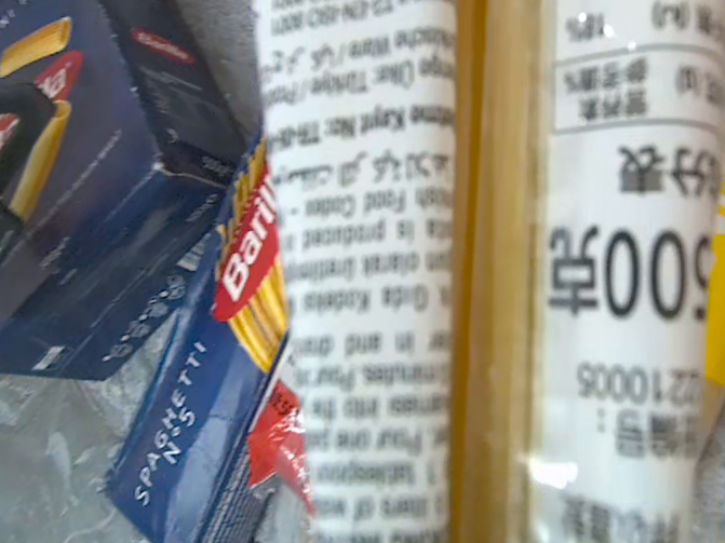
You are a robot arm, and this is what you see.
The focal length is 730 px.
Which one is deeper in the image, the surface at 63,402 or the surface at 227,449?
The surface at 63,402 is farther.

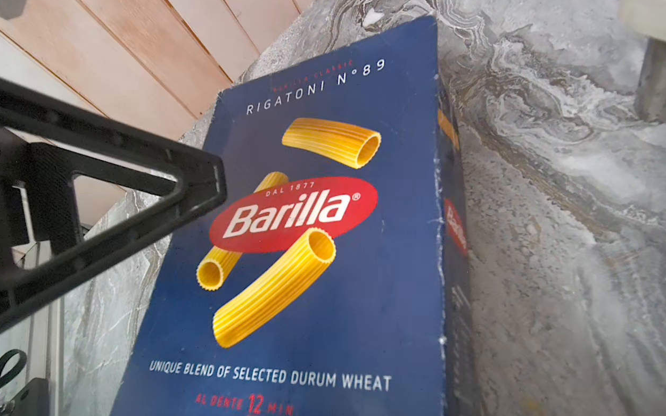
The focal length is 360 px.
Which one is deeper in the image, the surface at 164,149 or the surface at 211,282?
The surface at 211,282 is farther.

